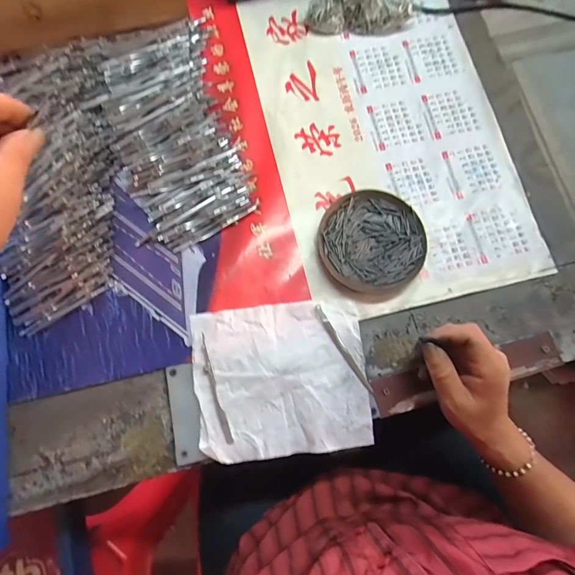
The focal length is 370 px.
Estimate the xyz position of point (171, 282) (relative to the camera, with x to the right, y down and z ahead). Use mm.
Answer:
(-128, -5, 402)

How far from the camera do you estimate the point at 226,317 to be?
390mm

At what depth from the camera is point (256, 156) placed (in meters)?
0.44

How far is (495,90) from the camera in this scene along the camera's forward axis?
468 millimetres

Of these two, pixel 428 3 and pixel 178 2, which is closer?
pixel 178 2

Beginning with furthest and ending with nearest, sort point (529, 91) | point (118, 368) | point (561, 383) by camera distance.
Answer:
1. point (561, 383)
2. point (529, 91)
3. point (118, 368)

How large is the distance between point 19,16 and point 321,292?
462 millimetres

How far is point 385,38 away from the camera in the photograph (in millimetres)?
481

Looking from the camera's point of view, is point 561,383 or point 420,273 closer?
point 420,273

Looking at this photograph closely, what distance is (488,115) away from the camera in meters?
0.46

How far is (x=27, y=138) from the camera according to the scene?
25.9 cm

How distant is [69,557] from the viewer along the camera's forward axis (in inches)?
17.03

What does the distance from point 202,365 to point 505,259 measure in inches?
14.01

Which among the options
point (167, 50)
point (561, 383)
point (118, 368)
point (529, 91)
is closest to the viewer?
point (118, 368)

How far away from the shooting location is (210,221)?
16.26 inches

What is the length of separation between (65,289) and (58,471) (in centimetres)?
18.2

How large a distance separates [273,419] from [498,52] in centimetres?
53.7

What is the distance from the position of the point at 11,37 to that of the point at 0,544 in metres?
0.54

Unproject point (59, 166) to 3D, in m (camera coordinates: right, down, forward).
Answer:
(-0.250, -0.133, 0.400)

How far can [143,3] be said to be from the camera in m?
0.43

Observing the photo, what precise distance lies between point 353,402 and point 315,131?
0.32m

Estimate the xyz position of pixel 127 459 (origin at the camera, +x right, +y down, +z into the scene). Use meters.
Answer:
(-0.159, 0.171, 0.362)

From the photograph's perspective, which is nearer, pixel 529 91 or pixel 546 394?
pixel 529 91
